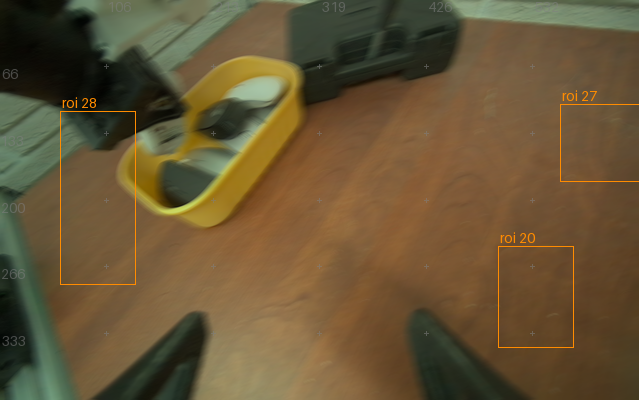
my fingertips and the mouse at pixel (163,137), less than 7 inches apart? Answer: No.
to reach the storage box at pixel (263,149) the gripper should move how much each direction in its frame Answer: Estimate: 2.3 inches to the left, 0.5 inches up and 8.4 inches forward.
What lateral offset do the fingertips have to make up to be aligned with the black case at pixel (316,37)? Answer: Roughly 0.3 inches to the right for the black case at pixel (316,37).
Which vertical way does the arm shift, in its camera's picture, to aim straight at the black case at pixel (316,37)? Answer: Up in the wrist-cam view.
